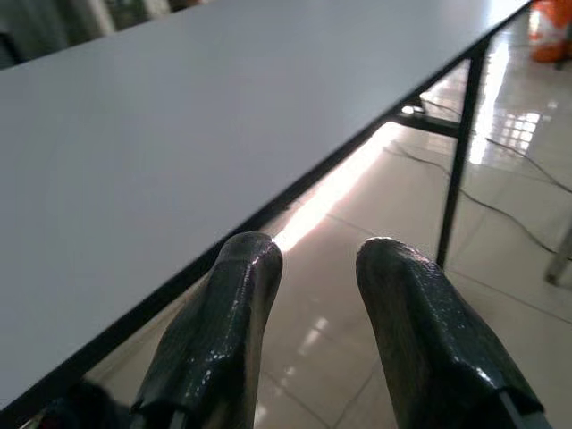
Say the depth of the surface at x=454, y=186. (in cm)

80.1 cm

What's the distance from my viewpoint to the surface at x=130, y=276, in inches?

8.3 in

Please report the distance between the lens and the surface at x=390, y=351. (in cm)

7.8 cm

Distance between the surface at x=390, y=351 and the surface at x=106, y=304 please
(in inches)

6.7 in

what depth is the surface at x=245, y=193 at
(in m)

0.261 m

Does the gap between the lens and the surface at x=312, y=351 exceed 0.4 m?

yes

